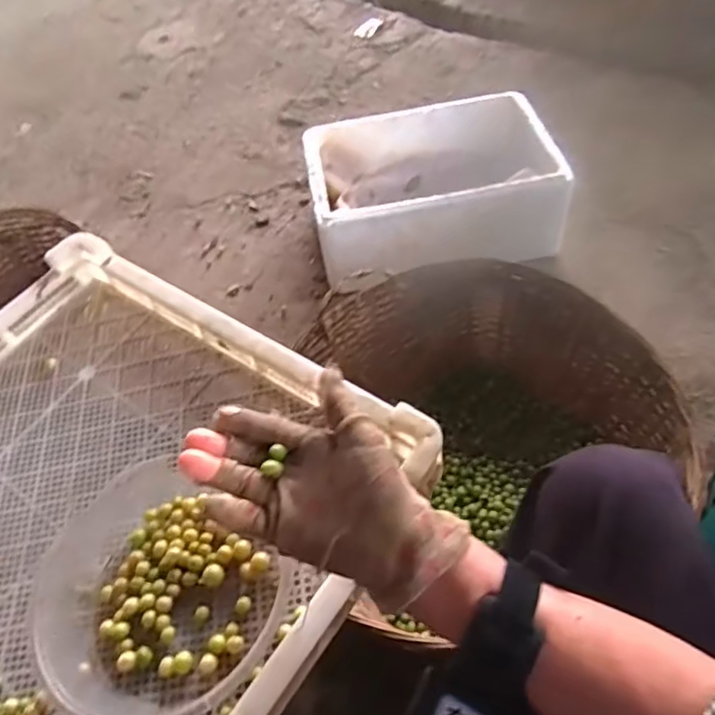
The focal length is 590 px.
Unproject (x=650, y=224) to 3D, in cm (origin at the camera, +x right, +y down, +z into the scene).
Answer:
(69.4, -31.6, 139.5)

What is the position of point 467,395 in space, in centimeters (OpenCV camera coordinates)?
(19.1, 6.5, 102.3)

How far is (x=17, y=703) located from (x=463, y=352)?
0.79m

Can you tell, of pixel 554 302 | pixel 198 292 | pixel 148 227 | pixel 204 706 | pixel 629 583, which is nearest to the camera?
pixel 629 583

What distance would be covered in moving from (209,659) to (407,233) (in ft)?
2.86

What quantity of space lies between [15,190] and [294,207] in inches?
38.34

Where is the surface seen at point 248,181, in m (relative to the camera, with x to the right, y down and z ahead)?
(-0.304, -0.491, 1.644)

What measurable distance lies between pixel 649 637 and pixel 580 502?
91mm

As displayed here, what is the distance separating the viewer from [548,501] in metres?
0.41

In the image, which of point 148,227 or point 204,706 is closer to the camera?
point 204,706

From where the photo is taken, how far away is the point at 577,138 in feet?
5.30

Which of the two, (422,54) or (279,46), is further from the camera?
(279,46)

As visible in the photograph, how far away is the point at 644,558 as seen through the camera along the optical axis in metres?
0.35

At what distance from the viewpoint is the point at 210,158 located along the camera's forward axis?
1.74 metres

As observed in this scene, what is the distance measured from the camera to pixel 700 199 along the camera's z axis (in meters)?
1.41

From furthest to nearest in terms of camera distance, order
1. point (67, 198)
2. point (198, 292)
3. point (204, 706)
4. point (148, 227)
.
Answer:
1. point (67, 198)
2. point (148, 227)
3. point (198, 292)
4. point (204, 706)

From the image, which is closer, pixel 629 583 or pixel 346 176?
pixel 629 583

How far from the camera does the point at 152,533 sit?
2.034 ft

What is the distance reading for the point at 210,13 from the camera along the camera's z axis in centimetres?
236.2

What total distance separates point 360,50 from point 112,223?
3.339 feet

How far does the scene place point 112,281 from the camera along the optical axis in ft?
2.88

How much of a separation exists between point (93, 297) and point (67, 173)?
120.3 centimetres

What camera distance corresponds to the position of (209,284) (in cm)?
137.2
